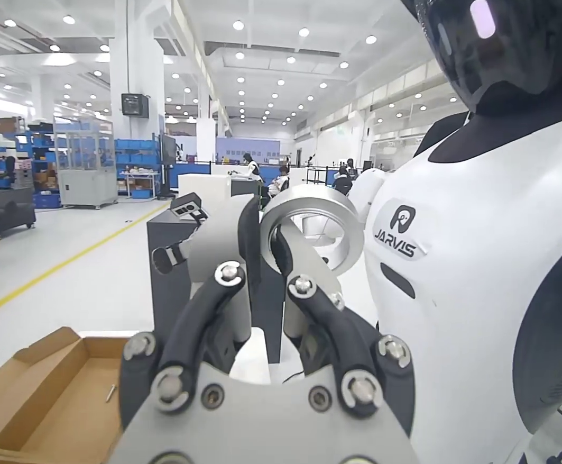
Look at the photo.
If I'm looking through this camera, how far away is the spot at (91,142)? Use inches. 207 in.
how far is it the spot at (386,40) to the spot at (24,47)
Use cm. 934 cm.
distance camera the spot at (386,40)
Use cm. 635 cm.
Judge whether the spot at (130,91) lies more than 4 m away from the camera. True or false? True.
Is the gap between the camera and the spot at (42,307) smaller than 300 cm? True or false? True.
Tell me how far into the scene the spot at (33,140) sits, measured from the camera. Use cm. 520 cm.
